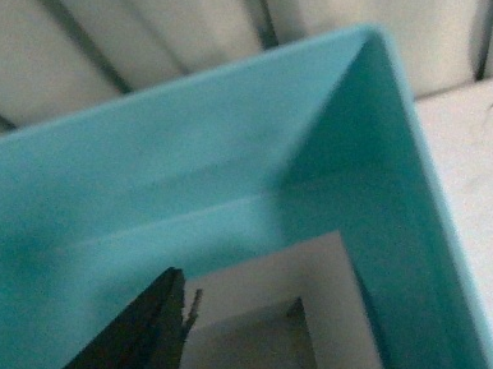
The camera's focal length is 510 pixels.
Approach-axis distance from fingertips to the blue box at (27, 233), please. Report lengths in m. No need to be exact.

0.18 meters or so.

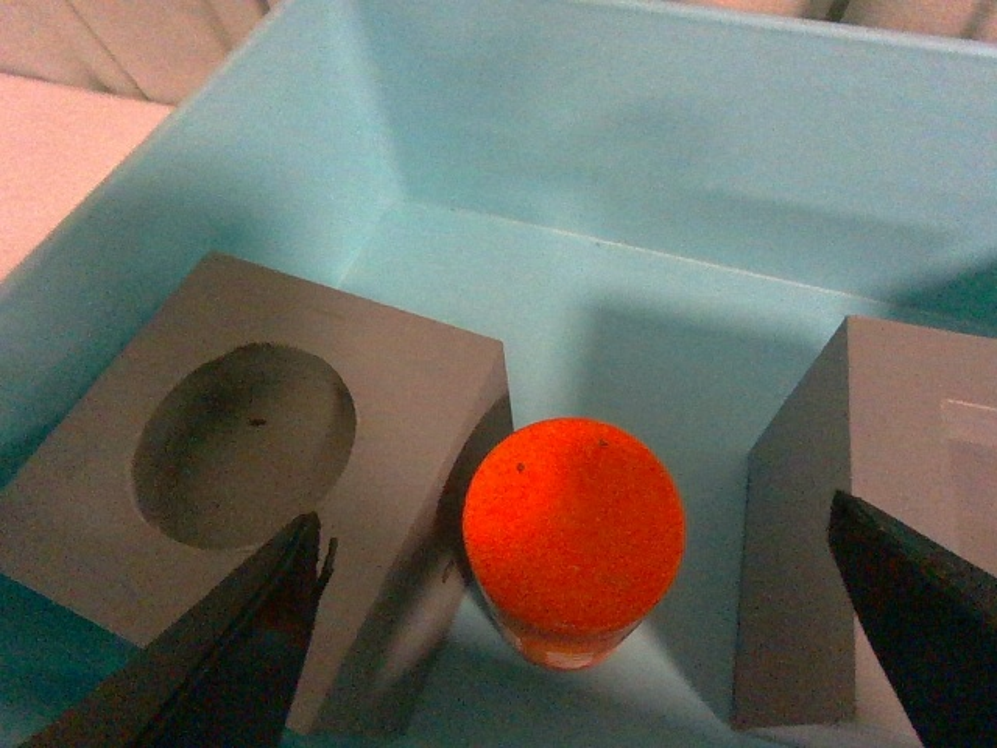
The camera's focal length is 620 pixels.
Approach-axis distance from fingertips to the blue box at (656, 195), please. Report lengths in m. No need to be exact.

0.18 meters or so.

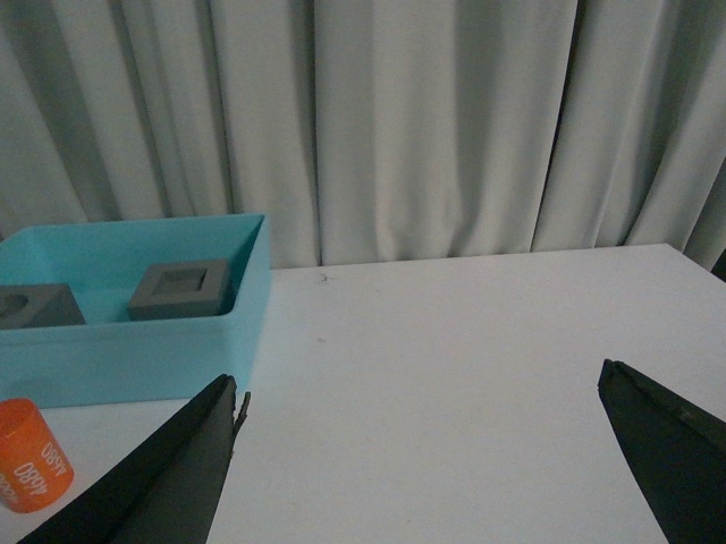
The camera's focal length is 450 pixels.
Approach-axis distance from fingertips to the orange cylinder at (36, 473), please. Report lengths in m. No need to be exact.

0.14 meters or so.

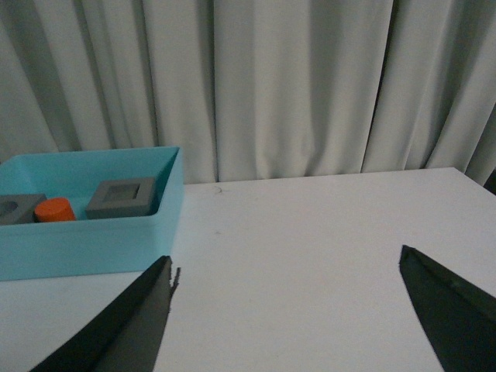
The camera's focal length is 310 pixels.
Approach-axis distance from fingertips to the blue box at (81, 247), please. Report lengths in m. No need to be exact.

0.24 meters or so.

